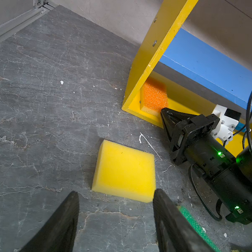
Question: distance left right from fingers to the yellow sponge at column 125, row 170 (m)? Leave out the unit. Positive means right.
Answer: +0.016

Question: How deep is the yellow sponge at column 125, row 170 relative to the fingertips, in the gripper's pointing direction (m)? Leave out the unit.
Answer: 0.104

